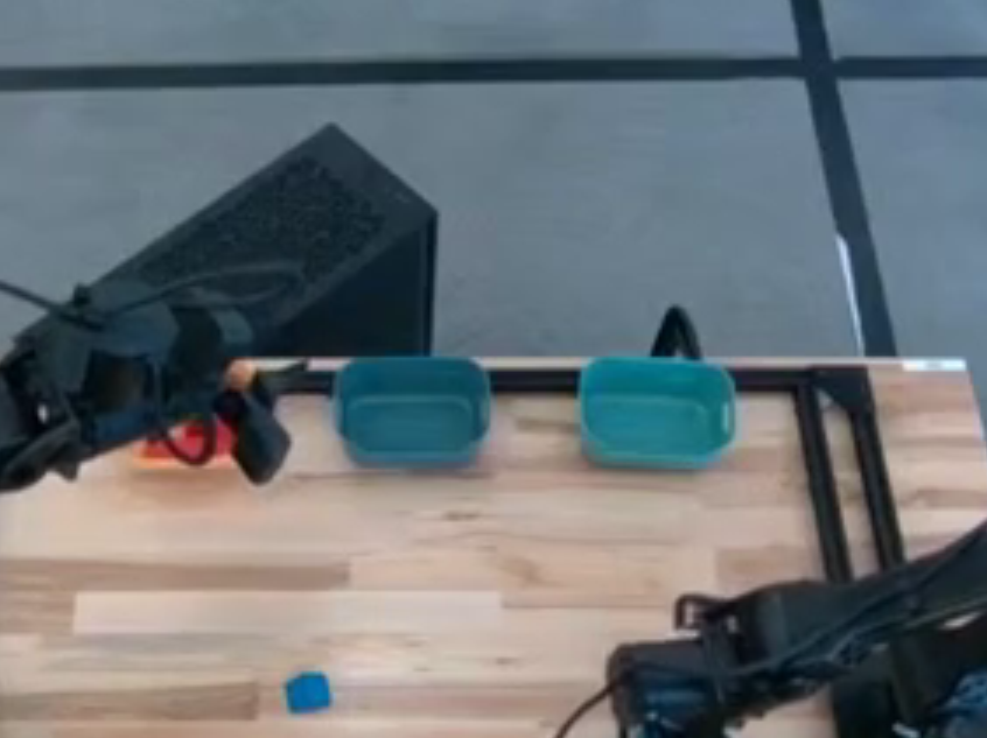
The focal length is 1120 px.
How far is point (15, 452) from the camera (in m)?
0.733
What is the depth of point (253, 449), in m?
0.824
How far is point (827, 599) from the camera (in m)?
0.763
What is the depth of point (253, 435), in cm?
81.7
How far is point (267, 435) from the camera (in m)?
0.815
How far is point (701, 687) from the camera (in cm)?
82.6
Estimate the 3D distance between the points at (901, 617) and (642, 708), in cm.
19.2
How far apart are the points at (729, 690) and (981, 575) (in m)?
0.186
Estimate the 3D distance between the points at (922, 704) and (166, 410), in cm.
63.5
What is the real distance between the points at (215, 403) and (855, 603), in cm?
47.7
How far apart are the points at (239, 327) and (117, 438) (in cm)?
11.7
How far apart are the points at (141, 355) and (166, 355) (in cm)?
8.3
